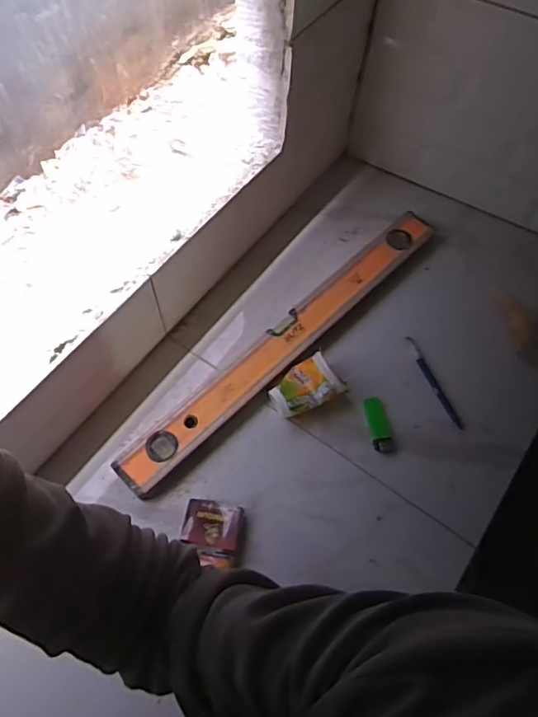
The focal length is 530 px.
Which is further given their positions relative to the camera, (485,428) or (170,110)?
(170,110)

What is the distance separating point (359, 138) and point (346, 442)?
519mm

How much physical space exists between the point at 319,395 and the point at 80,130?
1.88 meters

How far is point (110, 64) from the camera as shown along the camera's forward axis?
203.5 cm

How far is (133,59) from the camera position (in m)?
2.10

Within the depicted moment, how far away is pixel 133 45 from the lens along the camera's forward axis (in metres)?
2.06

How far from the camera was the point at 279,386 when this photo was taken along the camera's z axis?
0.70m

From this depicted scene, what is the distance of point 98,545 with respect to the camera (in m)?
0.31

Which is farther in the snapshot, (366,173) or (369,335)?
(366,173)

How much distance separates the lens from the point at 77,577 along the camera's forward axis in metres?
0.30

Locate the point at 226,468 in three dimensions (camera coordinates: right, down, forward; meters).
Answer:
(-0.055, 0.142, 0.676)

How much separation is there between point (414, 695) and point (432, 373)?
22.92 inches

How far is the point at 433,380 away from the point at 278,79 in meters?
0.45

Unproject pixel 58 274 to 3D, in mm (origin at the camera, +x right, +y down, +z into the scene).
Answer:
(-780, -314, 1954)

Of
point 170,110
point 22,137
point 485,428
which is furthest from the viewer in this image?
point 170,110

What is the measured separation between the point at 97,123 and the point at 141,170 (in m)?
0.26

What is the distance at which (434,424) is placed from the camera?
0.71 meters

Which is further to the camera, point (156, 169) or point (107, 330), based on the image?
point (156, 169)

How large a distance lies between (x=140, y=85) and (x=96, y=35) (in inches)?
11.83

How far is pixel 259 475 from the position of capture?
0.67 m

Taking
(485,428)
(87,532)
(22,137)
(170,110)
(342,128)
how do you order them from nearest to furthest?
(87,532)
(485,428)
(342,128)
(22,137)
(170,110)

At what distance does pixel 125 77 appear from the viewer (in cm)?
211.7

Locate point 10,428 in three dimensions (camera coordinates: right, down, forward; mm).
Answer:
(-274, 75, 558)
